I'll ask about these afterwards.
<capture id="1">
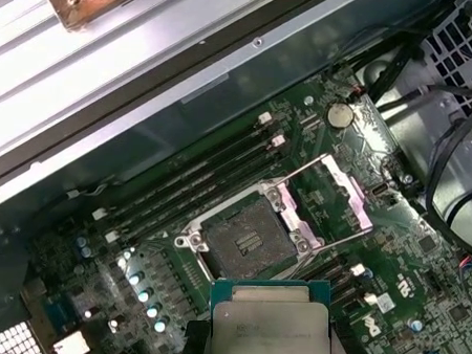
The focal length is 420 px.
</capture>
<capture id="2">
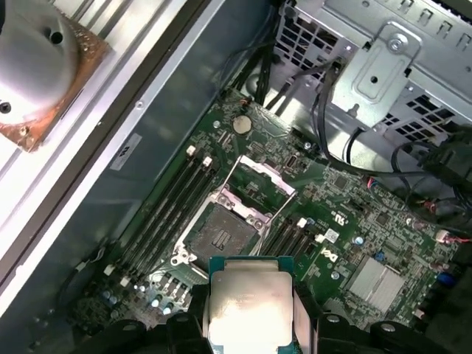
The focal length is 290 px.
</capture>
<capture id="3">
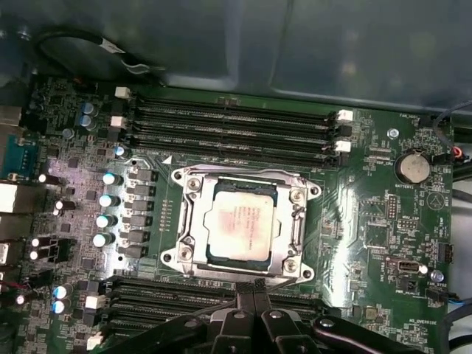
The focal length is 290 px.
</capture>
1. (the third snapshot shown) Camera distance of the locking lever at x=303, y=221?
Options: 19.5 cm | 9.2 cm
19.5 cm
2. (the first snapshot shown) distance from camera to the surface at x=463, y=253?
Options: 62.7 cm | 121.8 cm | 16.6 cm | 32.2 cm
32.2 cm
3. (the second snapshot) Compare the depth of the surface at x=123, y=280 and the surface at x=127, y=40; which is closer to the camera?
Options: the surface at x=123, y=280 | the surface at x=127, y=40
the surface at x=123, y=280
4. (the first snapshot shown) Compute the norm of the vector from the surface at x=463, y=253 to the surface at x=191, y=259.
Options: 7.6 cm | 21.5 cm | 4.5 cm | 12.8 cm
21.5 cm
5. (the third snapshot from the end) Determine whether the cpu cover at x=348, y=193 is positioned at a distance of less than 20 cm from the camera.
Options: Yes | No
No
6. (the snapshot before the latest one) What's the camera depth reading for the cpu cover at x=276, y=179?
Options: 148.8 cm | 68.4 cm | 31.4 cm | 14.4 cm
31.4 cm
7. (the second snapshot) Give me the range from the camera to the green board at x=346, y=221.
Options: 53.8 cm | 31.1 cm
31.1 cm
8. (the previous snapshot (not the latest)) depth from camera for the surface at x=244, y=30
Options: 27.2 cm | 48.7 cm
27.2 cm
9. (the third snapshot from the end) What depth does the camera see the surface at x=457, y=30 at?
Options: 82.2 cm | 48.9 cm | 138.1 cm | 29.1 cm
29.1 cm
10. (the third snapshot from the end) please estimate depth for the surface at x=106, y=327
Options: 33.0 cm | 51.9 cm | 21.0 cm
33.0 cm
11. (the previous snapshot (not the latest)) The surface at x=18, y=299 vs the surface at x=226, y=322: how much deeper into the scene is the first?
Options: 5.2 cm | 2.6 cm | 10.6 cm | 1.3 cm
2.6 cm
